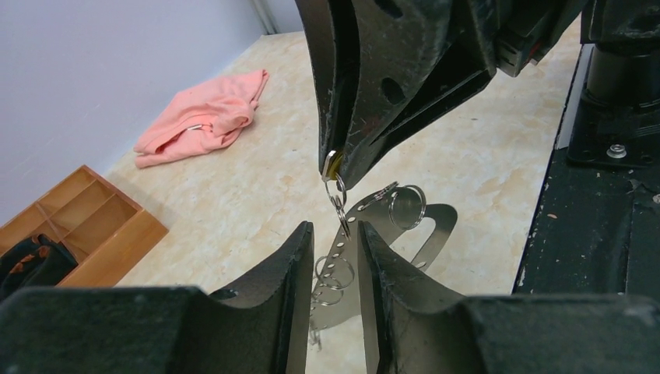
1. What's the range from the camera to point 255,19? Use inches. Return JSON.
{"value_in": 34.4}
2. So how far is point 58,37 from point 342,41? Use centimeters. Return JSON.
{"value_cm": 69.8}
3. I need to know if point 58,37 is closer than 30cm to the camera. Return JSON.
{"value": false}
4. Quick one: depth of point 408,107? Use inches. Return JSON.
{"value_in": 4.8}
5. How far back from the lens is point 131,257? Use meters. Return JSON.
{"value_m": 0.413}
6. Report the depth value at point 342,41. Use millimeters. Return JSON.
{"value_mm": 93}
